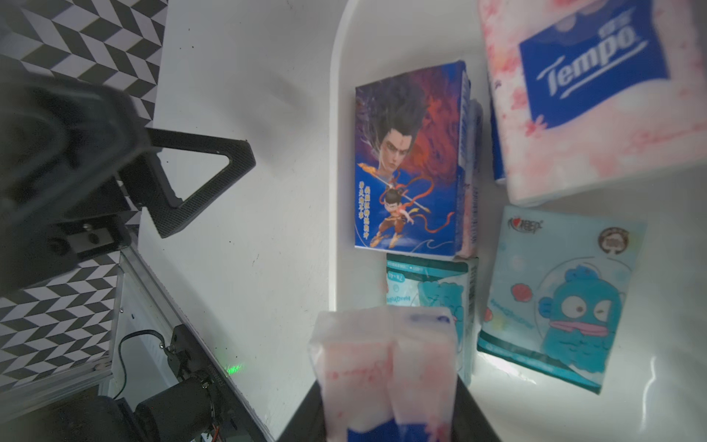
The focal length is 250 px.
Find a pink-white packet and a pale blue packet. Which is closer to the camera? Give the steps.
Pink-white packet: at (381, 352), depth ≈ 6.7 cm
Pale blue packet: at (565, 258), depth ≈ 11.6 cm
Compare the depths: 6.7 < 11.6
Answer: pink-white packet
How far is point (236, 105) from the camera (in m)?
0.249
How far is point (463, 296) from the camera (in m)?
0.131
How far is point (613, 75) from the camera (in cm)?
6.8
